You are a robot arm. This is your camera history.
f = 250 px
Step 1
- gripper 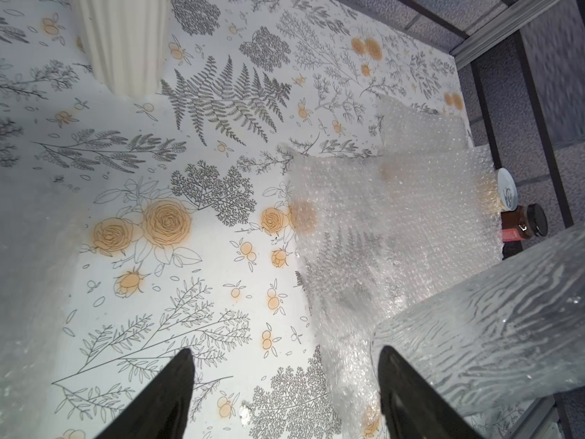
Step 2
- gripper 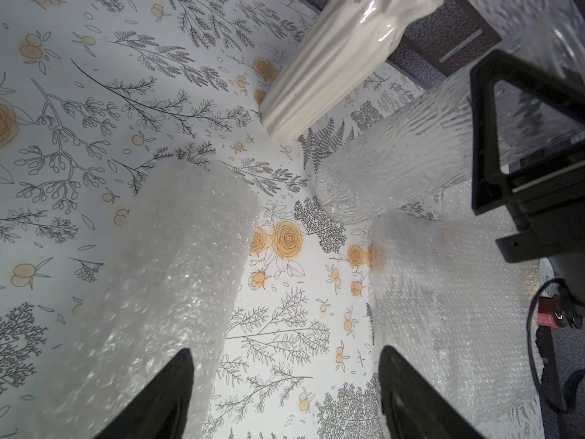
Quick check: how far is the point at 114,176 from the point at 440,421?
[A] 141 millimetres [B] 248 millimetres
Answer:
[B] 248 millimetres
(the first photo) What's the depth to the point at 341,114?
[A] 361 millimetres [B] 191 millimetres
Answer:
[A] 361 millimetres
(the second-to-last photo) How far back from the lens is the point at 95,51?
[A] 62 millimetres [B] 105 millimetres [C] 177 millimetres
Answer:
[C] 177 millimetres
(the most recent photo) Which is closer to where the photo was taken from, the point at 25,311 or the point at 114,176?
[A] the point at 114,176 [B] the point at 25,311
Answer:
[B] the point at 25,311
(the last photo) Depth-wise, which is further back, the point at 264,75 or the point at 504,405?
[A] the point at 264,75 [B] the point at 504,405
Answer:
[B] the point at 504,405
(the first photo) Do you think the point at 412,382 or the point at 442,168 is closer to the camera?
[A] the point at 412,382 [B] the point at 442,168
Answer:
[A] the point at 412,382
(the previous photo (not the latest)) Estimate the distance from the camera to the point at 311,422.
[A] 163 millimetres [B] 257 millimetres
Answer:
[B] 257 millimetres
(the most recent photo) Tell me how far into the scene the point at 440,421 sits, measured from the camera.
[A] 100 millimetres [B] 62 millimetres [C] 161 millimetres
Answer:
[B] 62 millimetres
